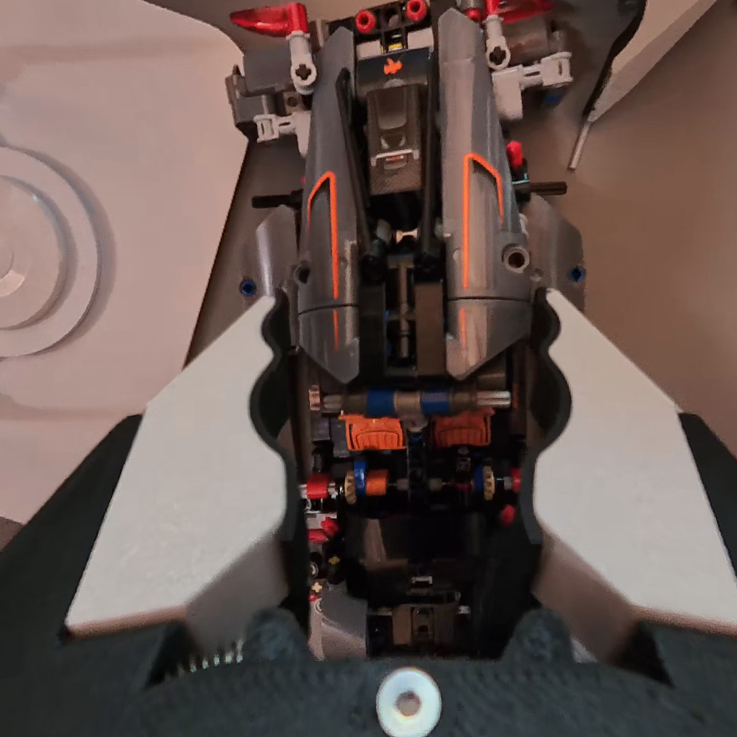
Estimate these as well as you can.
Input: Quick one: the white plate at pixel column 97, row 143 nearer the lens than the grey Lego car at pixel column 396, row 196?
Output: No
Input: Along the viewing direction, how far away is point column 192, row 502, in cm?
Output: 7.7 cm or so.
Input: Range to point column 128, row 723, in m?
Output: Point column 128, row 723 sits about 0.052 m away.
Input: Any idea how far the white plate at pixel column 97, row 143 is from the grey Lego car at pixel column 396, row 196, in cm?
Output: My estimate is 14.4 cm.
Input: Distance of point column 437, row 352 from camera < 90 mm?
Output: No
